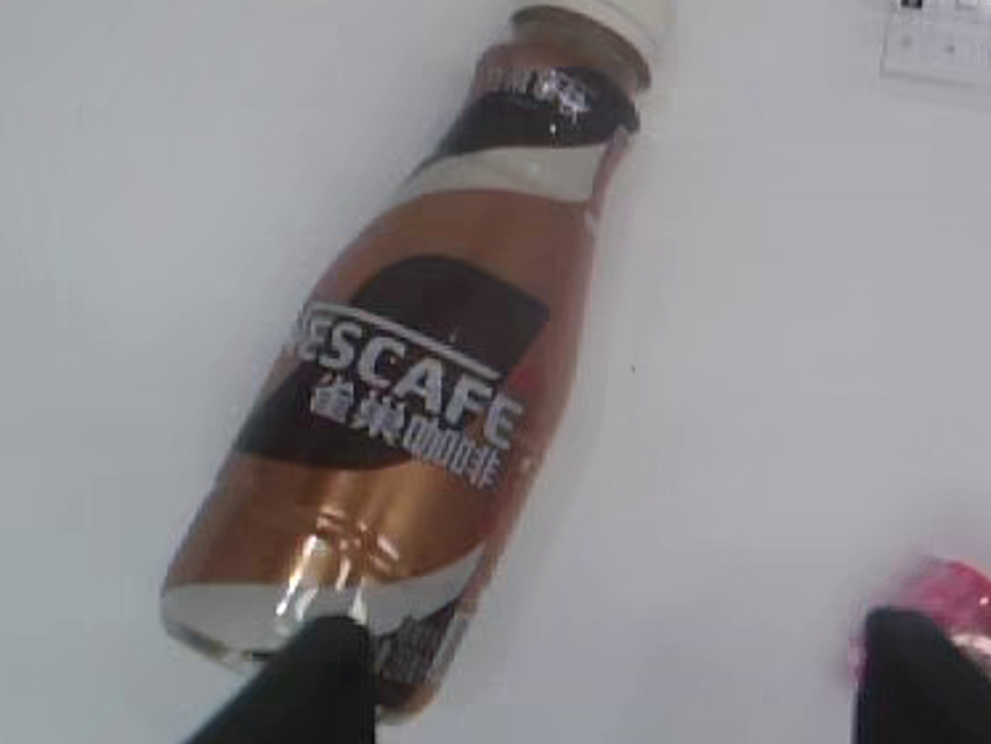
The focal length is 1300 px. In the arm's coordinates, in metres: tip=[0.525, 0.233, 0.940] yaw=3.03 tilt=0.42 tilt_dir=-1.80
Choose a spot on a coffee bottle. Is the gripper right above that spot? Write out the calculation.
Coffee bottle: at (370, 487)
Going straight down, the gripper lands at: (566, 539)
Offset right in the image ≈ -0.038 m
Offset up in the image ≈ 0.014 m
Image right, in the arm's axes = (cos(yaw), sin(yaw)) = (cos(3.03), sin(3.03)) = (-0.994, 0.111)
Image up, in the arm's axes = (-sin(yaw), cos(yaw)) = (-0.111, -0.994)
Move = offset right * image right + offset up * image up = -0.038 * (-0.994, 0.111) + 0.014 * (-0.111, -0.994) = (0.036, -0.018) m
Target = tip + move = (0.525, 0.233) + (0.036, -0.018) = (0.561, 0.215) m
Distance to move = sqrt(0.036^2 + (-0.018)^2) = 0.040 m
Lined up (within 0.02 m)? 0.040 >= 0.02, so no
